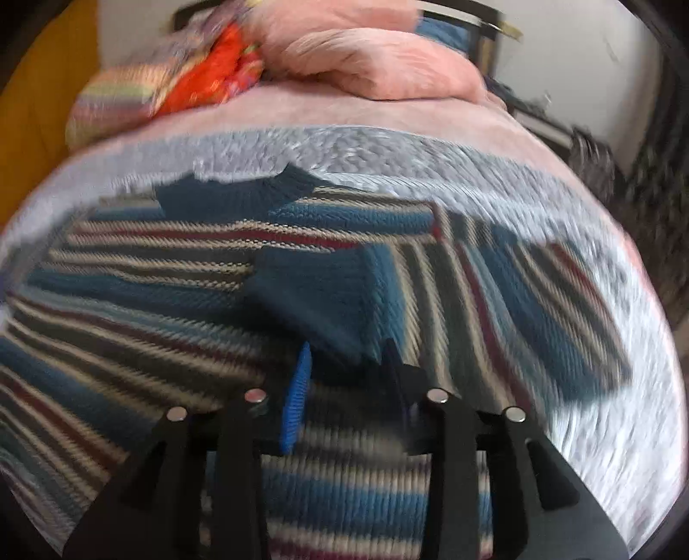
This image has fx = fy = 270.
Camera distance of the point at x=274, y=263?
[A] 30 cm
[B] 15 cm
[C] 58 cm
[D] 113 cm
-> B
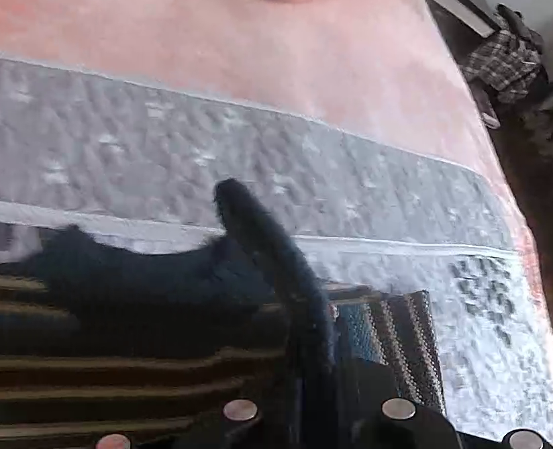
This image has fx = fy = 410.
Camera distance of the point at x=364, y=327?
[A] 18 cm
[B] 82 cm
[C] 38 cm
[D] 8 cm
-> C
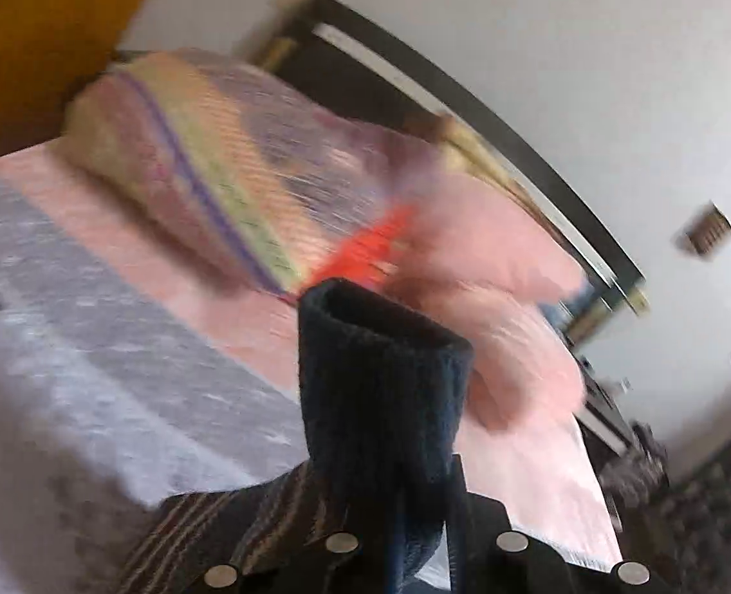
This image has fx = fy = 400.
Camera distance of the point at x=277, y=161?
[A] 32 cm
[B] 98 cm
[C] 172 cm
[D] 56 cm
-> D
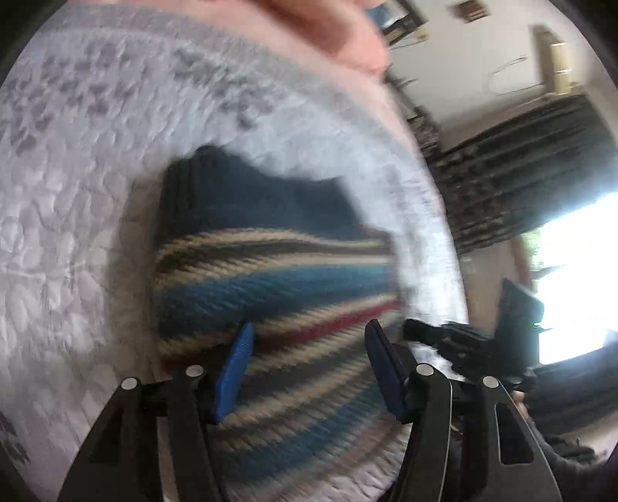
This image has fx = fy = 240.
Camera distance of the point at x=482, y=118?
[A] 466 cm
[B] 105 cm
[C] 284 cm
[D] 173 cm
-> D
